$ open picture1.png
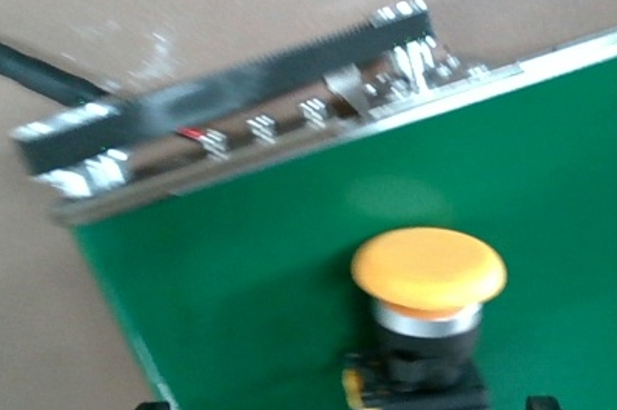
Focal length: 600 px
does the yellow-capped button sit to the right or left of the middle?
right
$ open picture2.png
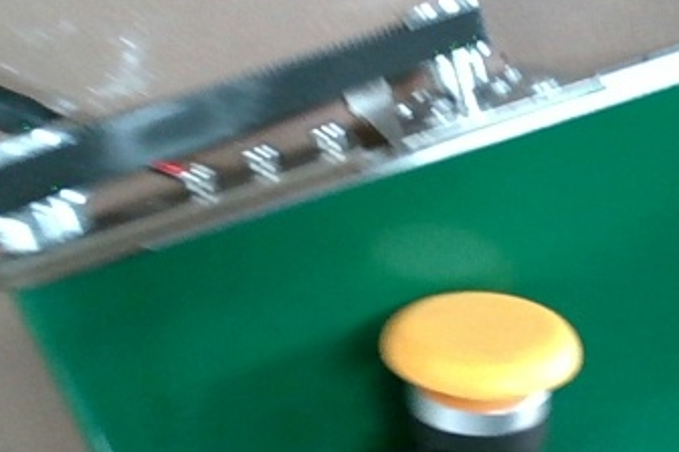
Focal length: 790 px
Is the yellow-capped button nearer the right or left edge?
right
